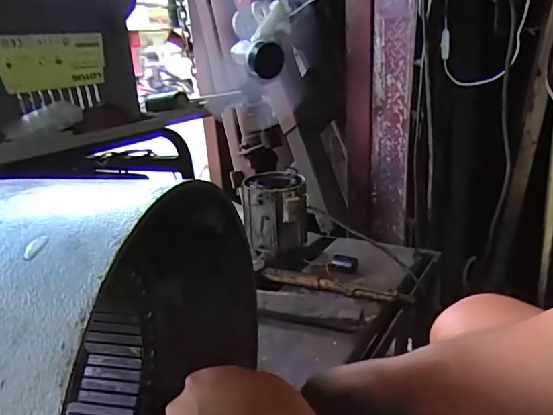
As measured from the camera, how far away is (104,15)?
3.020 ft

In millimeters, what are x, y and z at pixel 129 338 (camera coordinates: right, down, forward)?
(-136, 121, 437)

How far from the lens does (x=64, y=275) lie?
228 millimetres

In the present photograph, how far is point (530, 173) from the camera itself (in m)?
1.21

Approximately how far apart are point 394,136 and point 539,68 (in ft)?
1.49

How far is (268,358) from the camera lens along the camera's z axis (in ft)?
2.08

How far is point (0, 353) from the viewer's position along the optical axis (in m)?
0.21

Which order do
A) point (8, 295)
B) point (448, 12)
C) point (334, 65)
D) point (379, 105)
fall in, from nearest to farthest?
point (8, 295) < point (448, 12) < point (379, 105) < point (334, 65)

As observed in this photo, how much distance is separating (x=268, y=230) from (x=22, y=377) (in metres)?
0.70

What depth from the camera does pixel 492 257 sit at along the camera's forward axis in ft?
4.15

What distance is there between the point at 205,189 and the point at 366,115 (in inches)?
36.30

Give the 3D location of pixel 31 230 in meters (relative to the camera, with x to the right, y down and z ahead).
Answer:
(-0.133, 0.013, 0.256)

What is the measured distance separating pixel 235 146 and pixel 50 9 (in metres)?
0.52

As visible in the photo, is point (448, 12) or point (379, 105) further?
point (379, 105)

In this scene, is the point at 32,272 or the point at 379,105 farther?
the point at 379,105

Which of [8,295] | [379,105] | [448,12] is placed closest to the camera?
[8,295]

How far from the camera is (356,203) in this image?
1.23 m

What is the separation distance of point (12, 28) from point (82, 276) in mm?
1049

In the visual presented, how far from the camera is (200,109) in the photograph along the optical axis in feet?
3.32

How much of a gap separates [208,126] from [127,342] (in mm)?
706

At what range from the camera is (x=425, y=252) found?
0.94m

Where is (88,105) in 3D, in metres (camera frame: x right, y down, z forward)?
(-0.367, -0.199, 0.919)

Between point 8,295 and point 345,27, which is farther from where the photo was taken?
point 345,27
